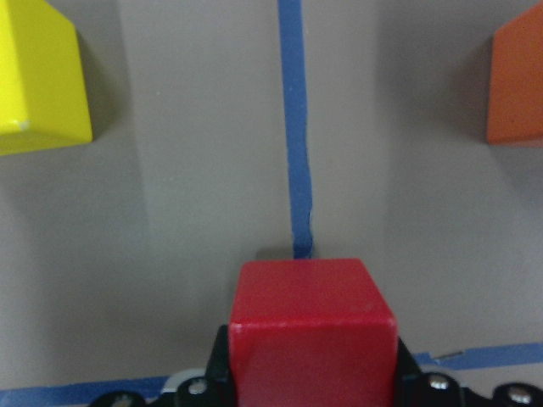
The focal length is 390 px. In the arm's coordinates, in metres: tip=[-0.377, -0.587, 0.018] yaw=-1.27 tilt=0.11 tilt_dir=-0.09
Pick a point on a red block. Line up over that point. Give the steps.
Red block: at (314, 331)
Spot straight below the gripper: (304, 346)
Error right in the image ≈ -0.001 m
Error up in the image ≈ 0.021 m
Image right, in the arm's axes = (cos(yaw), sin(yaw)) = (cos(-1.27), sin(-1.27)) = (0.296, -0.955)
Image up, in the arm's axes = (-sin(yaw), cos(yaw)) = (0.955, 0.296)
Move = error right × image right + error up × image up = -0.001 × (0.296, -0.955) + 0.021 × (0.955, 0.296) = (0.020, 0.007) m
Goal = tip + move = (-0.377, -0.587) + (0.020, 0.007) = (-0.357, -0.580) m
Distance to move = √(0.020² + 0.007²) = 0.021 m
Lined up already (within 0.02 m)? 0.021 ≥ 0.02, so no
